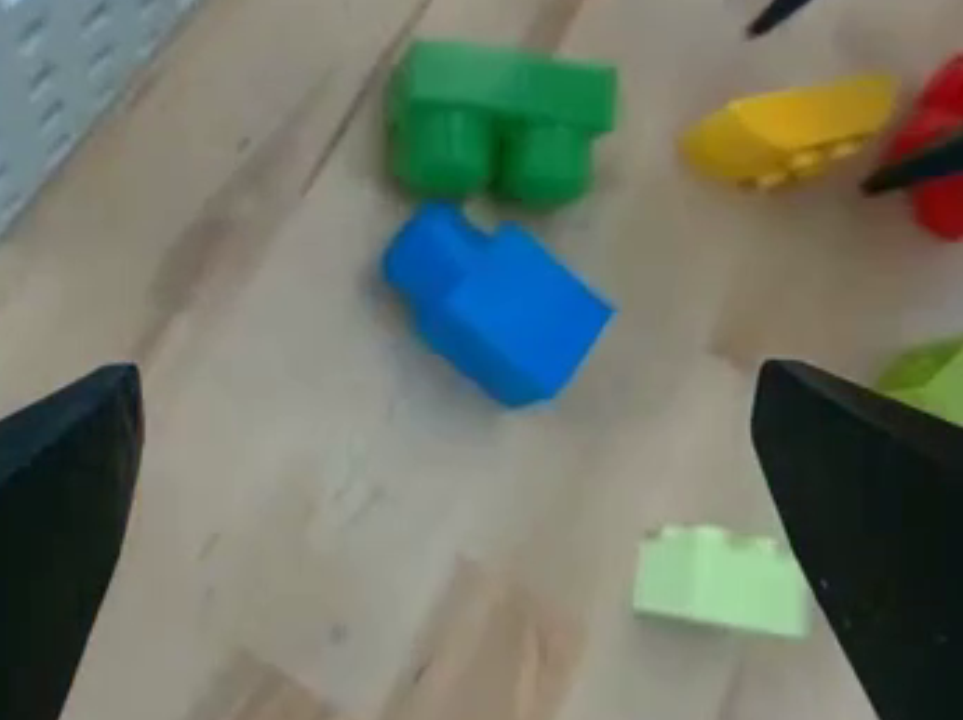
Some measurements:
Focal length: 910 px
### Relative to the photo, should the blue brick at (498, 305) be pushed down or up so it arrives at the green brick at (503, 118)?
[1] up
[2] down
1

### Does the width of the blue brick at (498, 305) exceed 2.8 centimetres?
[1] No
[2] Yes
2

